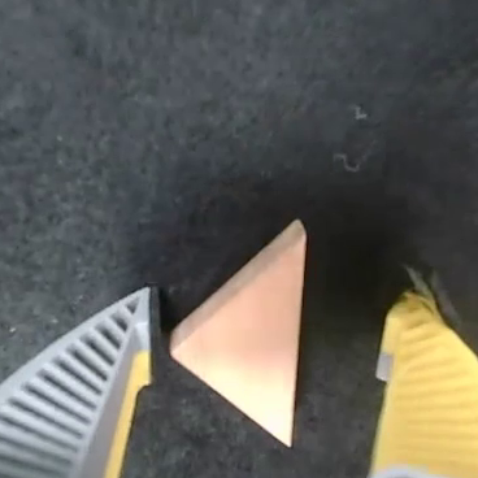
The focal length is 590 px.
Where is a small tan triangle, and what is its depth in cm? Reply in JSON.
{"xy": [252, 329], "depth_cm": 11.1}
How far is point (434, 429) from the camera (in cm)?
8.5
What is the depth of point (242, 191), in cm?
10.3
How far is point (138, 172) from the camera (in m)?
0.099
